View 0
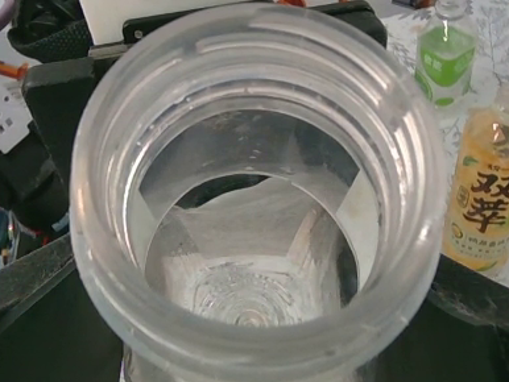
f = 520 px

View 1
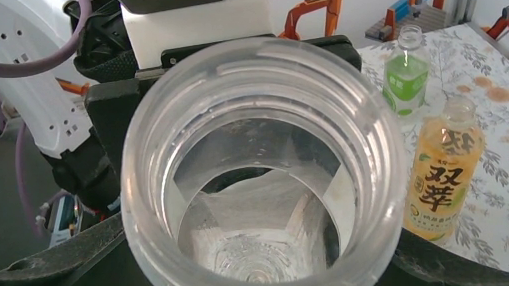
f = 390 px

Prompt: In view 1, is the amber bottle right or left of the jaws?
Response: Right.

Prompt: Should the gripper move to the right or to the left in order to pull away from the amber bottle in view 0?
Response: Left.

